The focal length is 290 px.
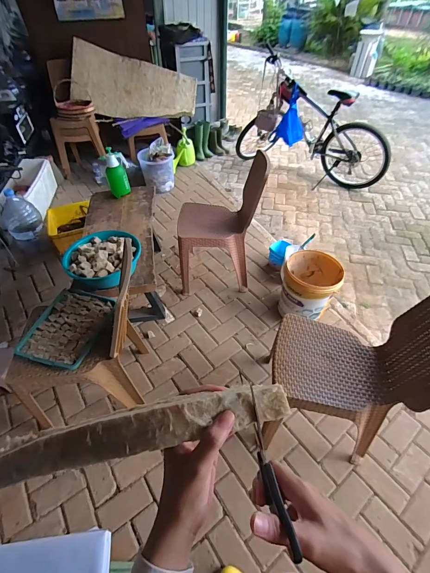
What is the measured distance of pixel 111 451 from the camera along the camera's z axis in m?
0.292

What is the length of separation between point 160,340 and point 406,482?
130.2 centimetres

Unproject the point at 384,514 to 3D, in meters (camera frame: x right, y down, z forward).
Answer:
(0.648, 0.870, 1.107)

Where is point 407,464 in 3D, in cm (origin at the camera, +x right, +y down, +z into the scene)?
(80.9, 74.9, 121.7)

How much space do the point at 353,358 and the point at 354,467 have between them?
486 millimetres

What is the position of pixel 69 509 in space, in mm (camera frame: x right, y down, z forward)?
(-581, 891, 1156)

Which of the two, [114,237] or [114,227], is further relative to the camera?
[114,227]

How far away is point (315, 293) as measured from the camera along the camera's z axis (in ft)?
4.821

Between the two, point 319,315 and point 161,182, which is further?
point 161,182

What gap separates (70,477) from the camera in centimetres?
122.4

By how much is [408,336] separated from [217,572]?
1.065 m

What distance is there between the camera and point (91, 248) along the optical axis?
4.630 feet

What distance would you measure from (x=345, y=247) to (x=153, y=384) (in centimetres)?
171.4

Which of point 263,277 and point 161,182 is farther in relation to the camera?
point 161,182

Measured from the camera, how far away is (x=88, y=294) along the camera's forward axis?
1.344 metres

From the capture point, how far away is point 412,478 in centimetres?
118.1

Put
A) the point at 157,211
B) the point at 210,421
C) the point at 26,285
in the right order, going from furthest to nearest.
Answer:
the point at 157,211, the point at 26,285, the point at 210,421

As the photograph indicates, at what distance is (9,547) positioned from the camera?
0.482 m

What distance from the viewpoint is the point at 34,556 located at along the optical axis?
1.558 feet

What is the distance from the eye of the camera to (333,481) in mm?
1189

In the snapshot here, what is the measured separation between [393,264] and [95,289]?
2.036 m

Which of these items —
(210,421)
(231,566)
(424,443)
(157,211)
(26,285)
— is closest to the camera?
(210,421)

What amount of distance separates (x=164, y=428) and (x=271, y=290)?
169.9 centimetres
